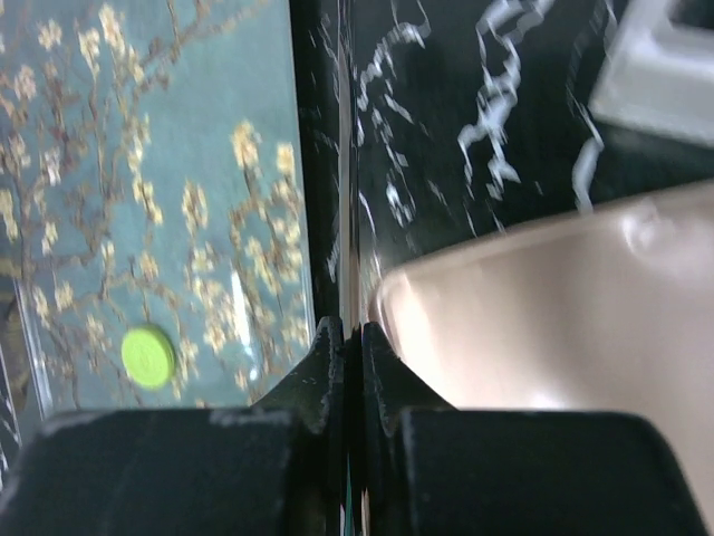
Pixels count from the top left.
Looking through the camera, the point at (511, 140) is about 8 inches away.
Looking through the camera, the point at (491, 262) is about 9 inches away.
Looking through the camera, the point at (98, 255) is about 12 inches away.
